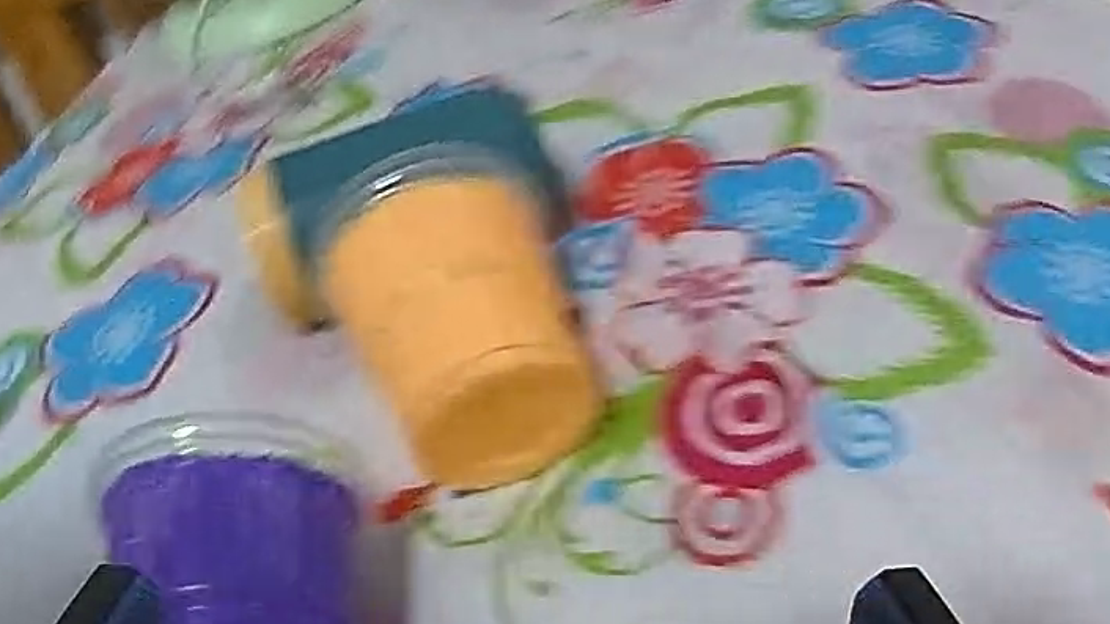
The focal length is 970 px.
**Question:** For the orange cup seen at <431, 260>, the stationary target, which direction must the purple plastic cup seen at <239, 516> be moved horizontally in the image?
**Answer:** right

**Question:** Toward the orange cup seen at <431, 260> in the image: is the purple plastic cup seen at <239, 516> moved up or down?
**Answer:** up

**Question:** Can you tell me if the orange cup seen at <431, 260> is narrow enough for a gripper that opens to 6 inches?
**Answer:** yes

